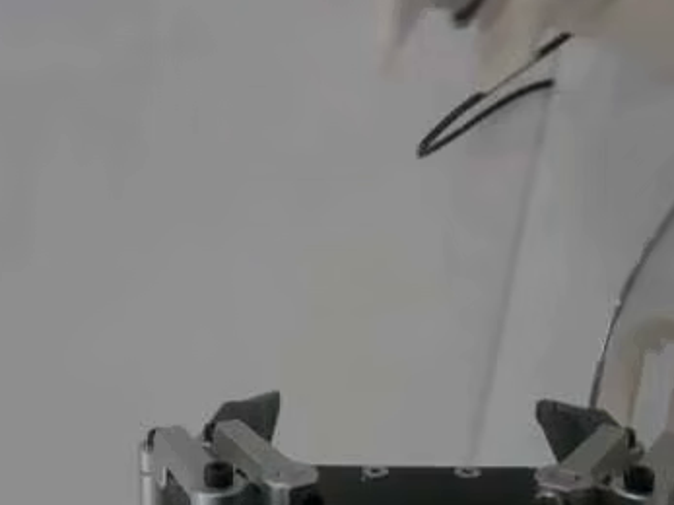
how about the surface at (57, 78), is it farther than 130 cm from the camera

No.

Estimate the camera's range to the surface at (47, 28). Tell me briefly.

Roughly 60.1 cm from the viewpoint.

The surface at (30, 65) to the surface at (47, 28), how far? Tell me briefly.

Approximately 3.8 cm.

